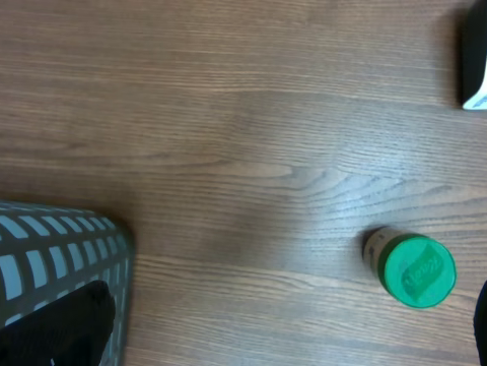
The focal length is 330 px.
### Where's the grey basket at 30,250 relative to the claw, left or right?
left

### Give the along-axis distance from the fingertip plane to the grey basket at 30,250. Answer in cm.
approximately 9.1 cm

